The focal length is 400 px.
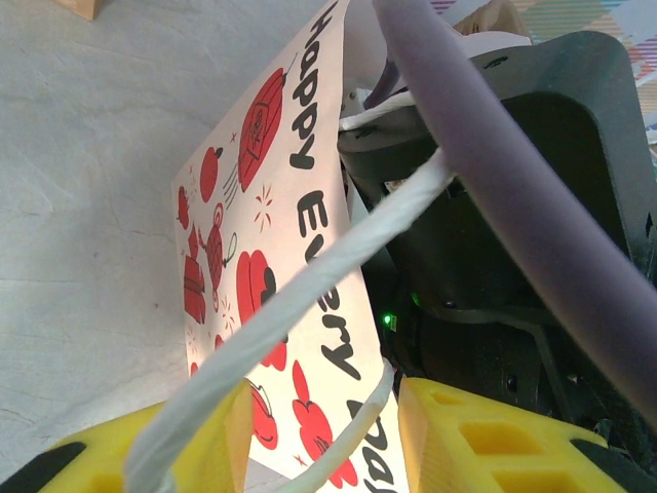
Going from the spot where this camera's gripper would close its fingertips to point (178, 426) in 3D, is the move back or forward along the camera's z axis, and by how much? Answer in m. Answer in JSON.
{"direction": "back", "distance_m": 0.034}

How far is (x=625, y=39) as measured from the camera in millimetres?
624

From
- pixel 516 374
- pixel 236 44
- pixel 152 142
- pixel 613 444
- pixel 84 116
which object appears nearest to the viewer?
pixel 613 444

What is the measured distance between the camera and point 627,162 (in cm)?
8.5

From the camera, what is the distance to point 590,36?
86 mm

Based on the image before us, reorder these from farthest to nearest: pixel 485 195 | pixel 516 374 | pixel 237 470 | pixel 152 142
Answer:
pixel 152 142 → pixel 516 374 → pixel 237 470 → pixel 485 195

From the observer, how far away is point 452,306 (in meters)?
0.122

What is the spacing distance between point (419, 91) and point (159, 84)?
1.193 feet

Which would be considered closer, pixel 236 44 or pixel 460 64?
pixel 460 64

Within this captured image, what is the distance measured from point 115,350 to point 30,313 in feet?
0.207

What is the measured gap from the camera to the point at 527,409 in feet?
0.404

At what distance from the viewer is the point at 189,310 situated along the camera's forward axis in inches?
12.67

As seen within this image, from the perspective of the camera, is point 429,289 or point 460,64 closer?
point 460,64

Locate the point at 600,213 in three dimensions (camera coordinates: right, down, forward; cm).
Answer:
(5.9, -0.7, 8.5)

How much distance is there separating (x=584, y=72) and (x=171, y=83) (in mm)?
369

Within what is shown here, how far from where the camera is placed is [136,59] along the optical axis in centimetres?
35.7

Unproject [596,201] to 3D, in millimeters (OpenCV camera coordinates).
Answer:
(58, -10, 84)

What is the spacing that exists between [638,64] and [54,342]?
2.910 feet

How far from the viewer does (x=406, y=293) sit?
16.4 cm

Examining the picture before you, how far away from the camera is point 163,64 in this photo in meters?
0.370

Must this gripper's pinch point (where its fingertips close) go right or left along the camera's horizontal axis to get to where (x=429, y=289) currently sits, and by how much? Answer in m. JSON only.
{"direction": "right", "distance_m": 0.032}

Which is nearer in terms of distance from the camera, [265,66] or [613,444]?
[613,444]

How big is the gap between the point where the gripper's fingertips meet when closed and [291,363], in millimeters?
85

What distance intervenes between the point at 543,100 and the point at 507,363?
83 millimetres

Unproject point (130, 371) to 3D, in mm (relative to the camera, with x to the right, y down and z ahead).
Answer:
(-149, 96, 310)

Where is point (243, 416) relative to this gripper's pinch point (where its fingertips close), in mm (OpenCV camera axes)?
(-17, 1, -8)

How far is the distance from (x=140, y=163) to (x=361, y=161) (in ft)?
0.969
